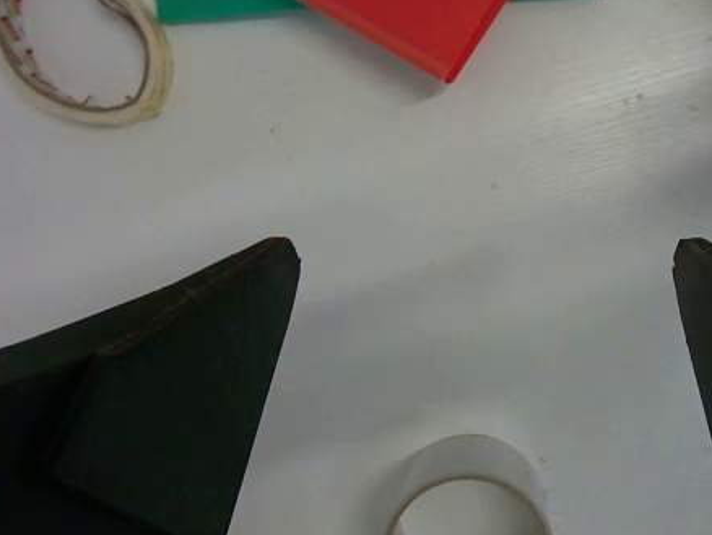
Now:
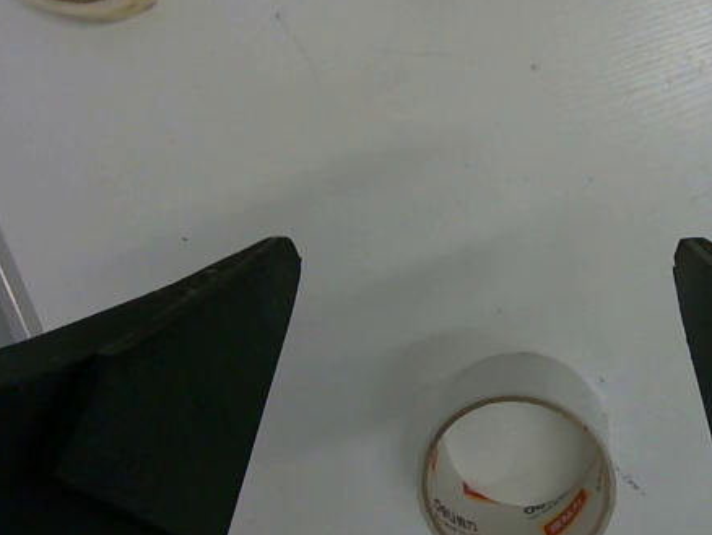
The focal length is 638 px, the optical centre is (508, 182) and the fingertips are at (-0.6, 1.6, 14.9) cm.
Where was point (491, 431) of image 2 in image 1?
[442, 511]
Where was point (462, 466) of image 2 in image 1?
out of view
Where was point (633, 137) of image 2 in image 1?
[574, 247]
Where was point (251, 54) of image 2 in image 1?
[245, 162]
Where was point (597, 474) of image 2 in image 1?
out of view
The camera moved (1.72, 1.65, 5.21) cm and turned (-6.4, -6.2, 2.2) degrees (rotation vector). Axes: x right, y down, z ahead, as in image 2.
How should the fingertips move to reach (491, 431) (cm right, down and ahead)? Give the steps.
In image 1: (442, 511)
Lens distortion: small
Without the rotation = (442, 511) rotated by (6.4, 6.2, -2.2) degrees = (524, 425)
Disparity in x = 524 − 491 = 33 px
Pixels from centre = 524 − 508 = 16 px
Depth = (focal length × move right − pixels from centre × move ahead) ÷ disparity = (638 × 1.72 − 16 × 5.21) ÷ 33 = (1097.36 − 83.36) ÷ 33 = 1014 ÷ 33 = 30.7 cm
Right of the camera = (x − centre x) × depth ÷ focal length = (491 − 508) × 30.7 ÷ 638 = -0.8 cm
Down from the camera = (y − centre y) × depth ÷ focal length = (431 − 182) × 30.7 ÷ 638 = 12.0 cm
Offset = (right, down, depth) − fingertips = (-0.8, 12.0, 30.7) − (-0.6, 1.6, 14.9) = (-0.2, 10.4, 15.8) cm
Between the fingers? no
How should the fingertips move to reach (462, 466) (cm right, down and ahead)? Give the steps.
In image 1: out of view, so can't triangulate
Depth ≈ 31.6 cm
Right of the camera = (x − centre x) × depth ÷ focal length = (462 − 508) × 31.6 ÷ 638 = -2.3 cm
Down from the camera = (y − centre y) × depth ÷ focal length = (466 − 182) × 31.6 ÷ 638 = 14.1 cm
Offset = (right, down, depth) − fingertips = (-2.3, 14.1, 31.6) − (-0.6, 1.6, 14.9) = (-1.7, 12.5, 16.7) cm
Between the fingers? no
